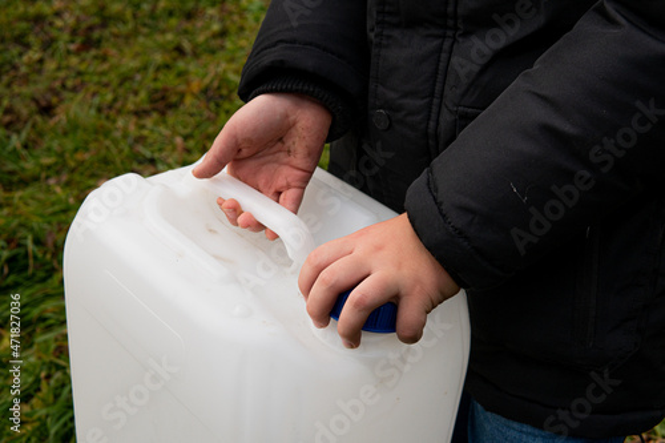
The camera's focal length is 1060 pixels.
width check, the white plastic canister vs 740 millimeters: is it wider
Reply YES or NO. NO
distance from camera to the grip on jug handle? 768 millimeters
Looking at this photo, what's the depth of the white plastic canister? 714 millimeters
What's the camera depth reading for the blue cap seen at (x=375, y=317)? 682 millimeters
